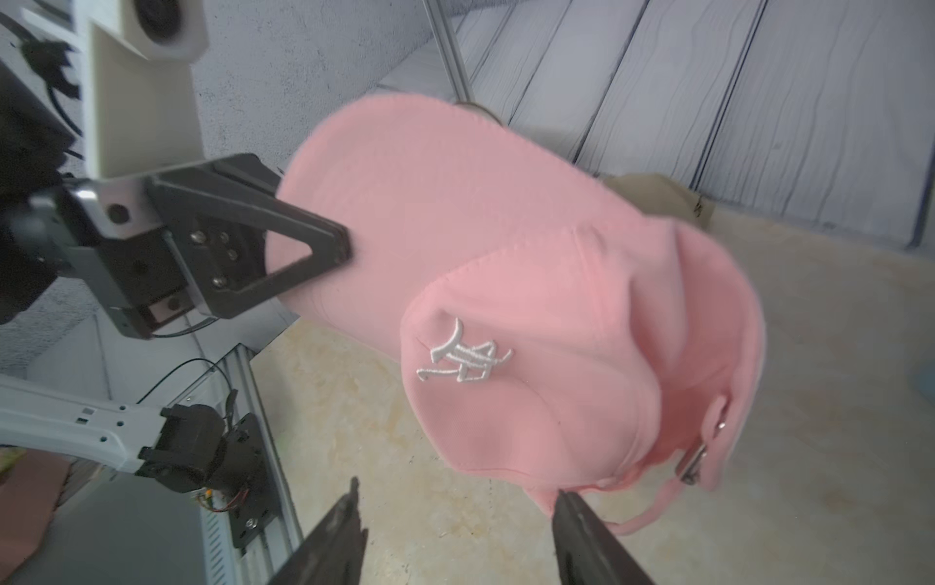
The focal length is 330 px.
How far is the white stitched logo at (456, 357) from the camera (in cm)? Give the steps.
Physical size ~ 2.7 cm
Edges: (439, 346), (486, 378)
Apparent size = sqrt((486 - 439)**2 + (378 - 346)**2) = 57 px
Depth = focal length * physical size / apparent size = 330 * 2.7 / 57 = 15.6 cm
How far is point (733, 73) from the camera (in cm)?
38.7
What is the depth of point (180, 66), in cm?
14.9
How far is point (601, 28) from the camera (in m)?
0.468
